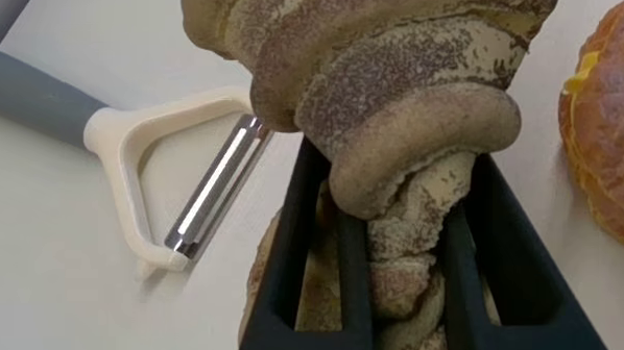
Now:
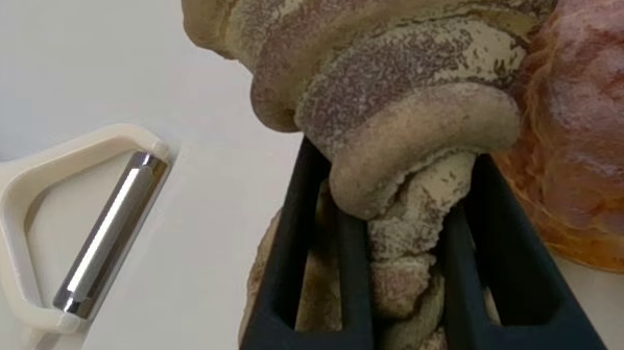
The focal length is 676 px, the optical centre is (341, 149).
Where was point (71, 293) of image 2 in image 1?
[180, 235]
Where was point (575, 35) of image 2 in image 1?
out of view
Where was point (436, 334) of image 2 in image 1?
on the gripper
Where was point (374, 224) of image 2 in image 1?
on the gripper
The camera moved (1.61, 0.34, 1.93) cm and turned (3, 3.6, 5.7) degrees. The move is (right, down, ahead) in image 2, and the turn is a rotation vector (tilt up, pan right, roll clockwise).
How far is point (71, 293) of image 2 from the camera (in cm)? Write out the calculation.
Match in image 1: (180, 235)
Lens distortion: small
Corrected for the turn = (180, 235) rotated by (-3, -3.6, -5.7) degrees = (144, 291)
Disparity in x = 144 - 71 = 73 px
Pixels from centre = 144 - 341 = -197 px
Depth = (focal length · move right - pixels from centre · move ahead) / disparity = (676 · 1.61 - (-197) · 1.93) / 73 = (1088.36 - (-380.21)) / 73 = 1468.57 / 73 = 20.1 cm
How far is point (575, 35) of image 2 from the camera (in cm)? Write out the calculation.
Match in image 1: out of view, so can't triangulate
Depth ≈ 12.7 cm
